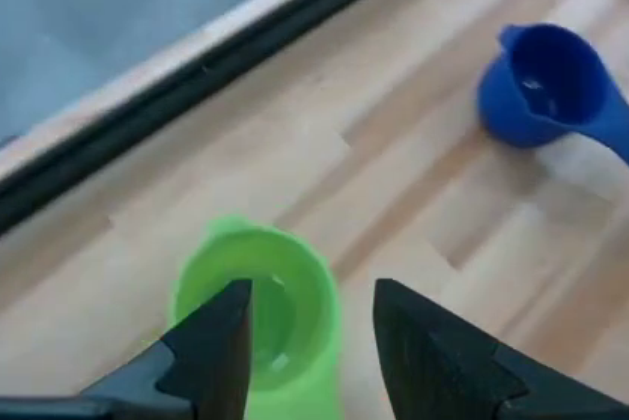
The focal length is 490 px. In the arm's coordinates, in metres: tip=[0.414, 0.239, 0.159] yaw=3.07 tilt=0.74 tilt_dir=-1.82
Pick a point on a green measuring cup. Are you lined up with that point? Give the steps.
Green measuring cup: pixel (294, 407)
Going straight down, the gripper lands at: (246, 367)
Gap right in the picture ≈ 0.017 m
Gap up in the picture ≈ -0.021 m
Picture right, in the arm's axes = (cos(yaw), sin(yaw)) = (cos(3.07), sin(3.07)) = (-0.997, 0.072)
Picture up, in the arm's axes = (-sin(yaw), cos(yaw)) = (-0.072, -0.997)
Move = gap right · picture right + gap up · picture up = 0.017 · (-0.997, 0.072) + (-0.021) · (-0.072, -0.997) = (-0.015, 0.022) m
New position = tip + move = (0.414, 0.239) + (-0.015, 0.022) = (0.399, 0.261) m
Distance to move = √((-0.015)² + 0.022²) = 0.027 m
Lined up (within 0.02 m)? 0.027 ≥ 0.02, so no
